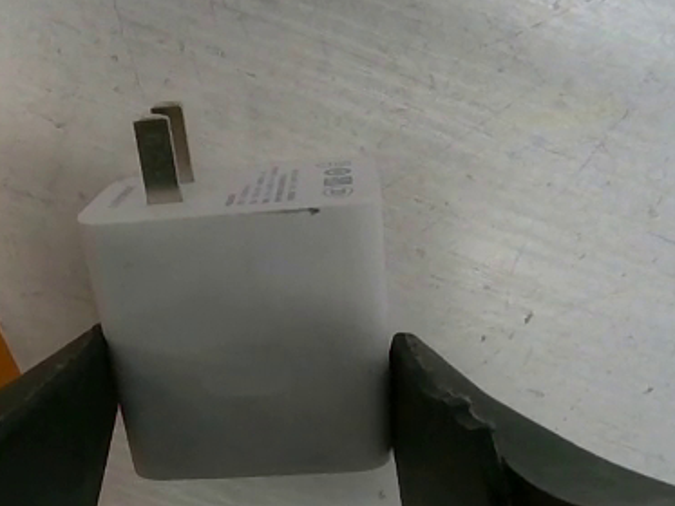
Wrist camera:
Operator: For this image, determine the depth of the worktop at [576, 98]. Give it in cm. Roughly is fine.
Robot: About 14 centimeters from the camera.
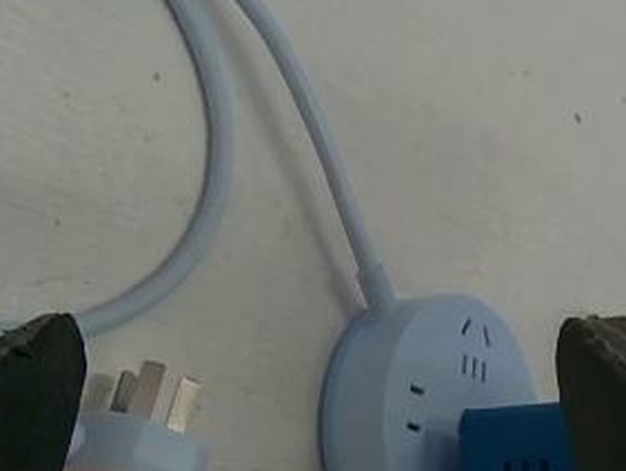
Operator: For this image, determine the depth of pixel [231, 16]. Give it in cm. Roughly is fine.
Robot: About 31 centimeters from the camera.
